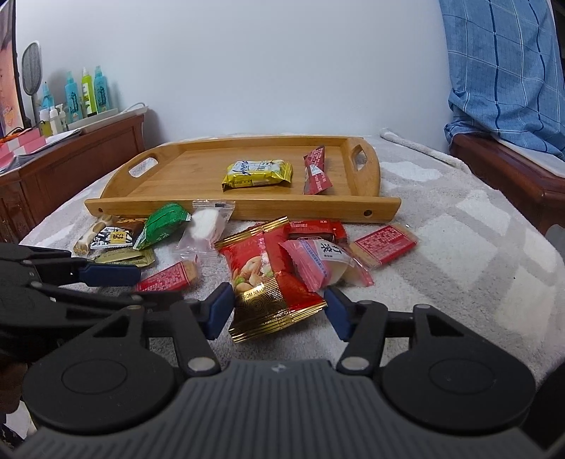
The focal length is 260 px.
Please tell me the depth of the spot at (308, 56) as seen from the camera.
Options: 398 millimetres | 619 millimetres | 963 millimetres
619 millimetres
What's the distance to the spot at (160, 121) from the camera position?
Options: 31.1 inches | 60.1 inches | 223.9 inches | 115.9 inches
31.1 inches
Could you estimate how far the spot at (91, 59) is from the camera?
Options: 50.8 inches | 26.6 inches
26.6 inches
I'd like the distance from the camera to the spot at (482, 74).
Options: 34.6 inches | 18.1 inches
18.1 inches
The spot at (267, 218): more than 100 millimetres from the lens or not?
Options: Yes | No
Yes
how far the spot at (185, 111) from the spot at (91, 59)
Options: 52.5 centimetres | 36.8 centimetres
52.5 centimetres
